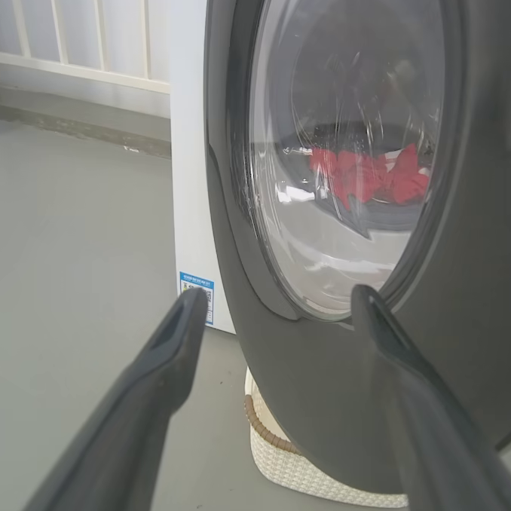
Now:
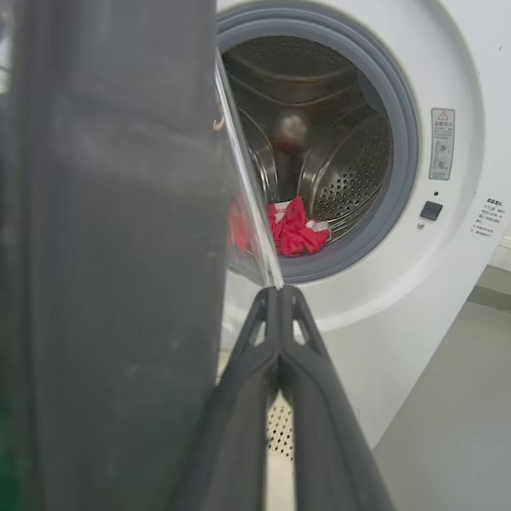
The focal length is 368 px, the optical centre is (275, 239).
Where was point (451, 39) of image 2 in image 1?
out of view
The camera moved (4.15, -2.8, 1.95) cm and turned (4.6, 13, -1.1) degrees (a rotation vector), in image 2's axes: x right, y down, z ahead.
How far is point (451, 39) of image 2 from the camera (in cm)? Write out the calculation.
Same point in image 1: out of view, so can't triangulate
Depth by eye ≈ 36.2 cm
